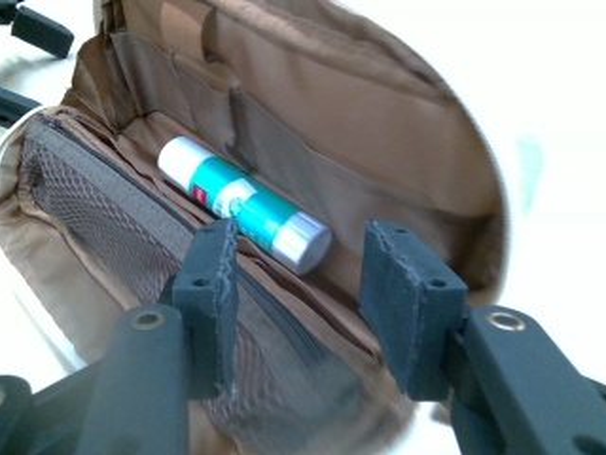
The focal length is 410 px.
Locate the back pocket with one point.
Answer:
(319,188)

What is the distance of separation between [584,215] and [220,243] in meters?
0.192

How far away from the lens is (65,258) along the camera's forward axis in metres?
0.198

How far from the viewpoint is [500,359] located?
6.3 centimetres

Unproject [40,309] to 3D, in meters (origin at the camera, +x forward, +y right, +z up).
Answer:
(0.187, -0.127, -0.040)

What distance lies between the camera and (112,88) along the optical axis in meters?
0.224

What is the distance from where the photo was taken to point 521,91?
0.262 meters

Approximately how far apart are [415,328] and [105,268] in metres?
0.163

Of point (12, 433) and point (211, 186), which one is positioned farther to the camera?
point (211, 186)

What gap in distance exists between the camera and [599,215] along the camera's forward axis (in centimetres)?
20.7

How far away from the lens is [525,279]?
189 mm

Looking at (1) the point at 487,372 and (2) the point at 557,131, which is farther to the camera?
(2) the point at 557,131

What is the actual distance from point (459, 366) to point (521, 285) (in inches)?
5.22

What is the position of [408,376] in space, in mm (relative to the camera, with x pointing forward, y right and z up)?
(79, 20, -28)

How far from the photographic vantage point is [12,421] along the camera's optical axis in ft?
0.165

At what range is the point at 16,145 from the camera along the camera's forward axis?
20.0 cm

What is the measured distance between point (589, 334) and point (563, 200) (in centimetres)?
6.9

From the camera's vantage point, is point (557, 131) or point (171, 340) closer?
point (171, 340)
